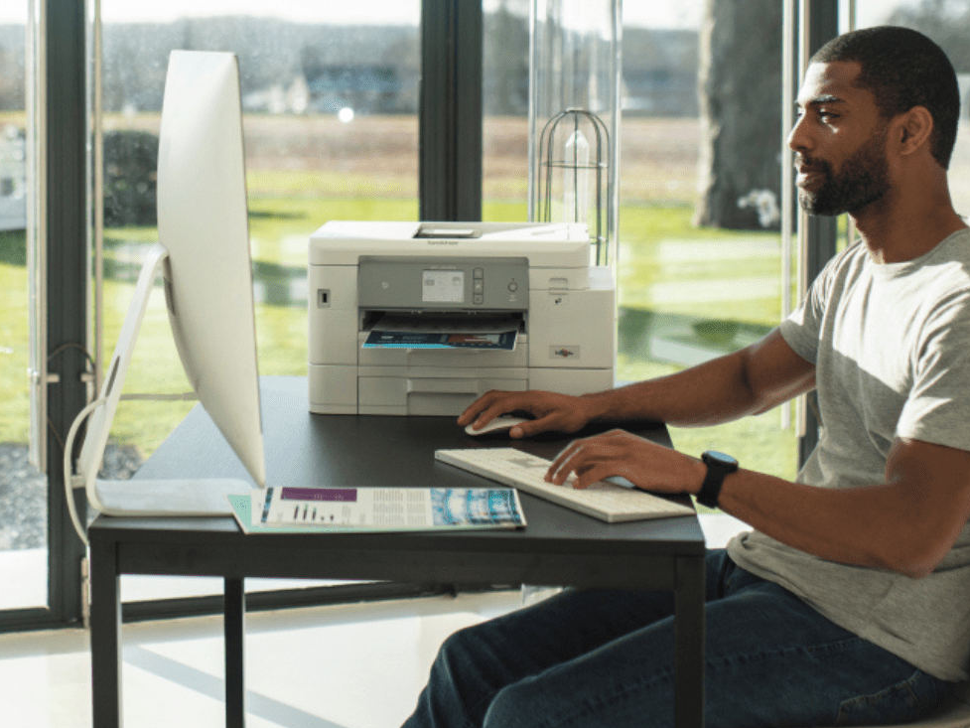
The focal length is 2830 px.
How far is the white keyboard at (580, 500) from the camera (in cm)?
340.8
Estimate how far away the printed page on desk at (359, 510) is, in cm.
331.1
